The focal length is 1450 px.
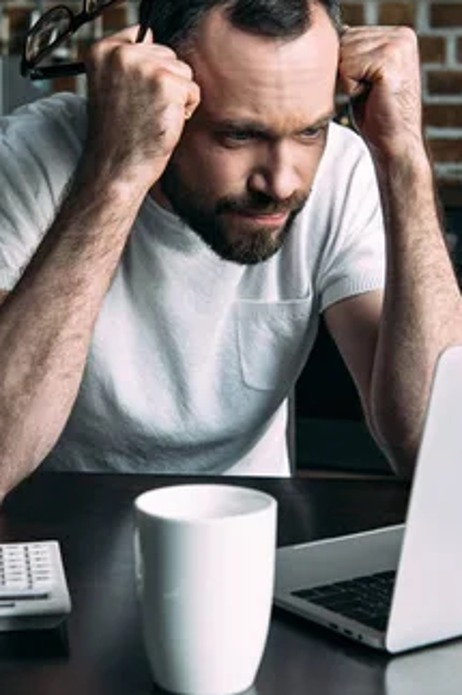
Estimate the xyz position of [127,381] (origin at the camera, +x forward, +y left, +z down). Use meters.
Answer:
(1.54, 0.11, 0.04)

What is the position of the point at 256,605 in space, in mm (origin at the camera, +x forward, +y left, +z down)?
(821, -15, 145)

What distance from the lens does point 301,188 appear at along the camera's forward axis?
1.46 m

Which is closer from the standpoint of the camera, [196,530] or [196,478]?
[196,530]

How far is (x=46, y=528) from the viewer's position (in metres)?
1.13

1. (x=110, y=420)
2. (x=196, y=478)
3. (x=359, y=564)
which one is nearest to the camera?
(x=359, y=564)

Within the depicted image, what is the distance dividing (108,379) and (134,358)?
0.04m

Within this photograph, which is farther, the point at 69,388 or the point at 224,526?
the point at 69,388

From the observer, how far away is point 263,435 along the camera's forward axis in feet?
5.23

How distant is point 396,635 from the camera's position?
872mm

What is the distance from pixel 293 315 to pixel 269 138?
0.26 meters

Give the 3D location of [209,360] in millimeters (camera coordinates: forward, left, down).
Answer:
(1582, 23, 14)

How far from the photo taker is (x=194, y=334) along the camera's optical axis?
5.16 ft

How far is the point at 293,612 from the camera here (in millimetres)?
950

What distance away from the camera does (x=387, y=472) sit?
3.12 metres

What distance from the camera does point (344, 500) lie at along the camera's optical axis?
3.98 feet

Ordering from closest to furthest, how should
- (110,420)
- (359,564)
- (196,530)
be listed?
(196,530) → (359,564) → (110,420)

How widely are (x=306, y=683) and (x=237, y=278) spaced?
805 mm

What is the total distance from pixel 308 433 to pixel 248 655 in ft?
7.68

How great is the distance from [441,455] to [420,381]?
24.4 inches

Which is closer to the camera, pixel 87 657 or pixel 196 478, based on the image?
pixel 87 657

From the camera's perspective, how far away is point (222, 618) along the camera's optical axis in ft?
2.64

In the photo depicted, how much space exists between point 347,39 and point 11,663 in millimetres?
865
